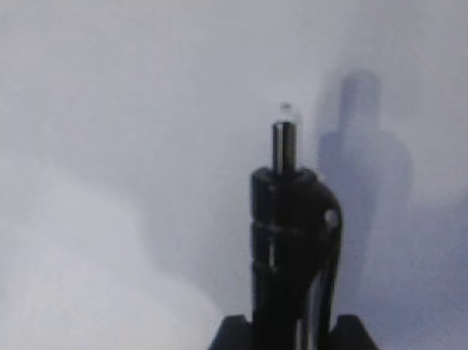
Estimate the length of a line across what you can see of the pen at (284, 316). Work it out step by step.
True span ~ 1.4 cm
Opposite edges: (253, 316), (328, 316)
Span in the image = 328 - 253 = 75 px
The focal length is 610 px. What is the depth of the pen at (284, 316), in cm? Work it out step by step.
Depth = focal length * true span / span in the image = 610 * 1.4 / 75 = 11.4 cm
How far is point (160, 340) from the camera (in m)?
0.14
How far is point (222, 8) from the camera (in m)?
0.11
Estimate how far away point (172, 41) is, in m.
0.11
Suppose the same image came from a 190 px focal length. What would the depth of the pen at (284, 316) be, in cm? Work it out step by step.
Depth = focal length * true span / span in the image = 190 * 1.4 / 75 = 3.5 cm
